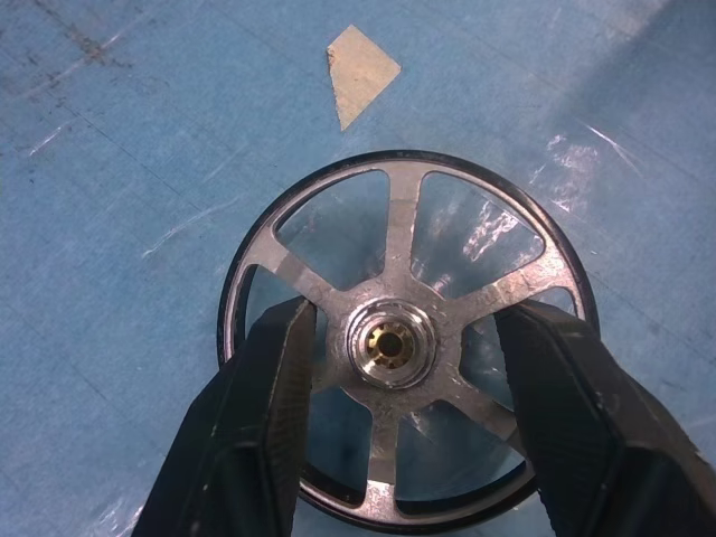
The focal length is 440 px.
- Which one's further back, the spot at pixel (290, 472) or the spot at pixel (331, 455)?
- The spot at pixel (331, 455)
- Report the depth value at the spoked rotor at (394, 341). Round it.
- 9 cm
- Estimate the real-world distance between the spot at pixel (96, 56) and the spot at pixel (603, 482). Round it.
- 19 cm
